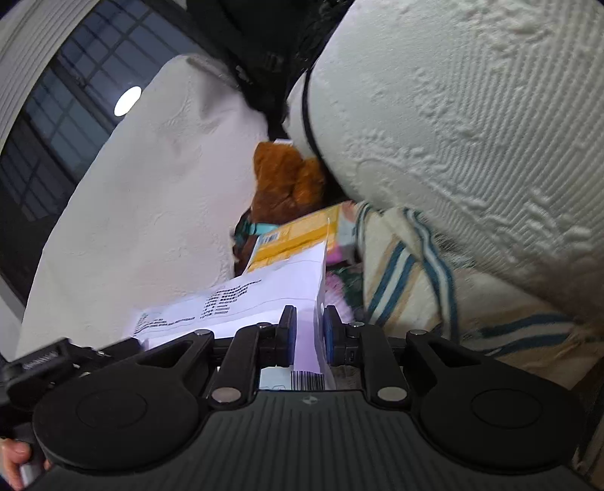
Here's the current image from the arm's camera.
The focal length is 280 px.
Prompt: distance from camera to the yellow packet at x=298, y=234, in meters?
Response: 0.296m

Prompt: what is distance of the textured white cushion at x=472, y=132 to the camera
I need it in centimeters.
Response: 9.0cm

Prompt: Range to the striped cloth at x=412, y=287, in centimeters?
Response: 16.9cm

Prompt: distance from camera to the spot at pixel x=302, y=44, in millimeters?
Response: 309mm

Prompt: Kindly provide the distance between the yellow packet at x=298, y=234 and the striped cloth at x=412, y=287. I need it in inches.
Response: 6.0in

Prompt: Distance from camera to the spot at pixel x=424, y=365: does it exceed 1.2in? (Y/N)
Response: Y

